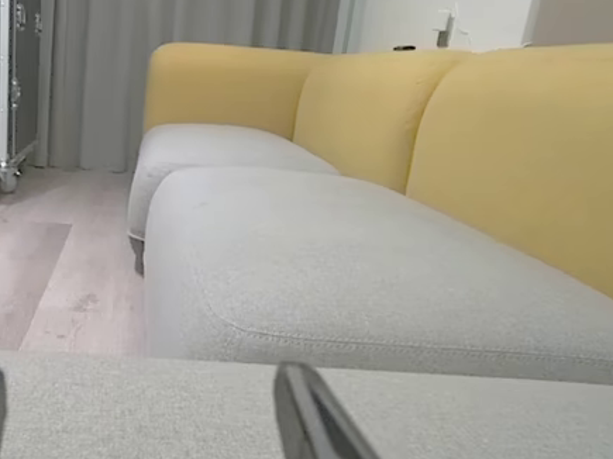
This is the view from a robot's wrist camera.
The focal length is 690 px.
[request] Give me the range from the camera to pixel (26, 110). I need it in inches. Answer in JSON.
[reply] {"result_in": 114.0}
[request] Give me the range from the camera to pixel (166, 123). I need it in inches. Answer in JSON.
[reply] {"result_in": 115.5}
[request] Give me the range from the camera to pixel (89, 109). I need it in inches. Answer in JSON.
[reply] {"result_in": 142.2}
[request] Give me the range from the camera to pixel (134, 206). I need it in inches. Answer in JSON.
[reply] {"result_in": 75.2}
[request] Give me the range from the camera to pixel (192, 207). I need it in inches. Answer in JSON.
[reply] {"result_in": 47.4}
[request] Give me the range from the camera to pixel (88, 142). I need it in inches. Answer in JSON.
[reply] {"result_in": 143.3}
